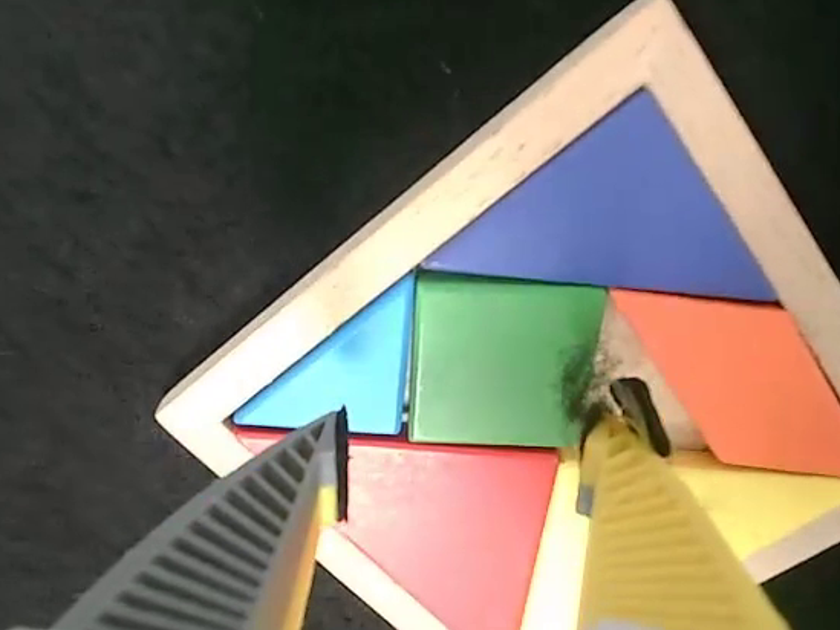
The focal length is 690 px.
Operator: How wide should I open the fingers to get around the green square in cm?
Robot: about 3.1 centimeters
Operator: Please report the distance between the lens and the green square. (in cm)
Robot: about 12.9 centimeters
